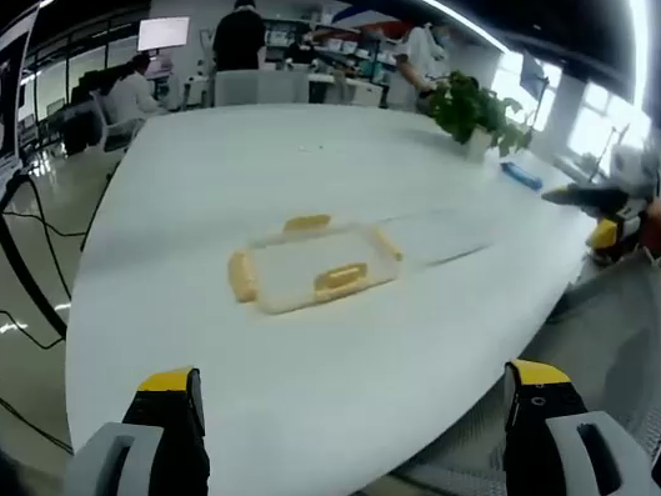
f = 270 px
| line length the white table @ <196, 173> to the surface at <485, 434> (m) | 0.582 |
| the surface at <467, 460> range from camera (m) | 0.146 |
